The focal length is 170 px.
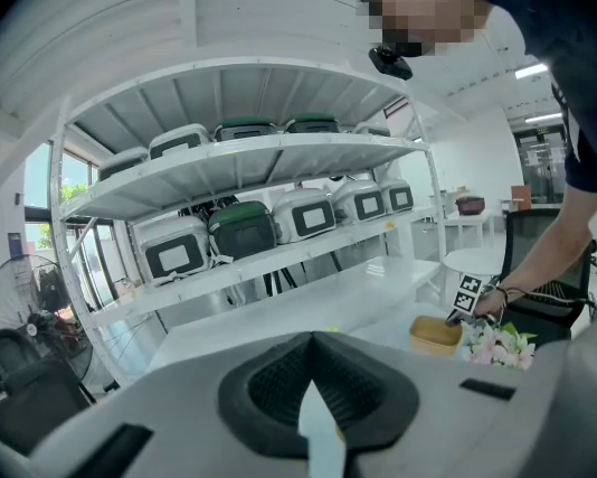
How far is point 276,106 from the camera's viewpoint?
3.002ft

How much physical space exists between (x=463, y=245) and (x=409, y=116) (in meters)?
2.924

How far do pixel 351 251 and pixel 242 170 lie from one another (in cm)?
295.0

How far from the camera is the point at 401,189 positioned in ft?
3.282

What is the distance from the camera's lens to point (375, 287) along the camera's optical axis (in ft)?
3.094

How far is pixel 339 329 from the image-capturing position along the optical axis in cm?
66.3

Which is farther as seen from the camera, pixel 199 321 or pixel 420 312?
pixel 199 321

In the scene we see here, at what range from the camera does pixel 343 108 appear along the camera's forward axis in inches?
40.74

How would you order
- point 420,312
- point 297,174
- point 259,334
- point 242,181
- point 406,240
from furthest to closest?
point 406,240, point 297,174, point 242,181, point 259,334, point 420,312

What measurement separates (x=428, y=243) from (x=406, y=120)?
8.999ft

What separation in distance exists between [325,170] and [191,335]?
4.555 ft

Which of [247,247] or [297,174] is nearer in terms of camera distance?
[247,247]

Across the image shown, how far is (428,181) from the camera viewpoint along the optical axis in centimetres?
344.8

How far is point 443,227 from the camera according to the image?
36.59 inches

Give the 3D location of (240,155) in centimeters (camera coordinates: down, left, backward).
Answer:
(-29.0, 20.0, -54.4)

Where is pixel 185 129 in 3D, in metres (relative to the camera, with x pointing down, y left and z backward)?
(-0.479, 0.494, -0.597)

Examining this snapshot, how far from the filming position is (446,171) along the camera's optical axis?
3133 mm

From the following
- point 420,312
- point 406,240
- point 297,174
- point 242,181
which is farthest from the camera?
point 406,240

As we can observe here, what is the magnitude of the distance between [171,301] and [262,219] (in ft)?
1.605

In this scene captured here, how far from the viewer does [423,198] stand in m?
3.660

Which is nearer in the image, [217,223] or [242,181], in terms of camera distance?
[217,223]

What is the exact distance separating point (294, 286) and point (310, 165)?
54.00 inches

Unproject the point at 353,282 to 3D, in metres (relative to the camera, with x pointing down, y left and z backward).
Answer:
(0.299, -0.379, -1.094)
